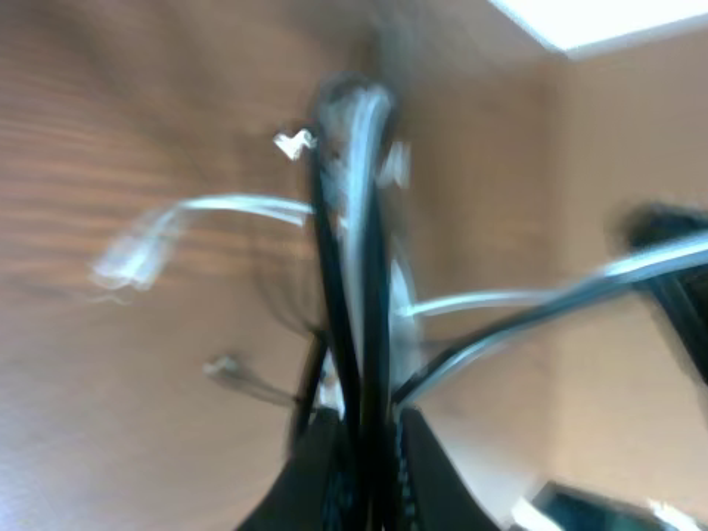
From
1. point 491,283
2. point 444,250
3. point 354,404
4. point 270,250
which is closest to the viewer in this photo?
point 354,404

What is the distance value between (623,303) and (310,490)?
0.91 metres

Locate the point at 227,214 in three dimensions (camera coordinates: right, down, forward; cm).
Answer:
(-8.8, -3.5, 33.7)

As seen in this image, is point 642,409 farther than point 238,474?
Yes

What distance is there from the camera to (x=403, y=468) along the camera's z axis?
0.07m

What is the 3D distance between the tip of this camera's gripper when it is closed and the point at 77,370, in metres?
0.23

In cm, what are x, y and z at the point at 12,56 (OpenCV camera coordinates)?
(-17.0, -10.4, 24.2)

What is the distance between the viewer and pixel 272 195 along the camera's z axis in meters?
0.36

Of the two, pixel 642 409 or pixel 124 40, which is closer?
pixel 124 40

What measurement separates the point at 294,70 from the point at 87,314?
0.763 ft

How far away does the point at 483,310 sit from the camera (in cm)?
63.0

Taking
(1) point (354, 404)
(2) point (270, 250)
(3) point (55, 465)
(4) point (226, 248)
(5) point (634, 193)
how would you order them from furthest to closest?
(5) point (634, 193), (2) point (270, 250), (4) point (226, 248), (3) point (55, 465), (1) point (354, 404)

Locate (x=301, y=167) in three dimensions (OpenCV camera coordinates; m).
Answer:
(-0.042, -0.078, 0.386)

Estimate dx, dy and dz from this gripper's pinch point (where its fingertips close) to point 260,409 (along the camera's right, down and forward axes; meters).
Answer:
(-0.073, 0.075, 0.270)

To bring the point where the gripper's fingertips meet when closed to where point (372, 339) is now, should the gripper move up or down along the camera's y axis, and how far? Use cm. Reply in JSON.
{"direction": "up", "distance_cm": 1.9}

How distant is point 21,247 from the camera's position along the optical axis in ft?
0.81

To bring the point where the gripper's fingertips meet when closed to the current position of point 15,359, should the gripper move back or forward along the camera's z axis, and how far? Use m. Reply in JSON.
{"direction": "forward", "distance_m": 0.152}

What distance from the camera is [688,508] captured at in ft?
2.59

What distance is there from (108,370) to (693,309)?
0.980 feet

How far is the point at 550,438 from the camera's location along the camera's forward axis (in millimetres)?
849

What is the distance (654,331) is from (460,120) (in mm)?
541

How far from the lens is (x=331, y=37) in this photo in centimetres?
40.4

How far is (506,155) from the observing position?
2.190 feet

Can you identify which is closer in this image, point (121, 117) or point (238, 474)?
point (121, 117)

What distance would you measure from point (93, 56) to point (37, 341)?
15.8 centimetres

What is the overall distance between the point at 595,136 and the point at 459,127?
16.42 inches

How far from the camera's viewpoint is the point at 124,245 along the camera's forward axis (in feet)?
0.94
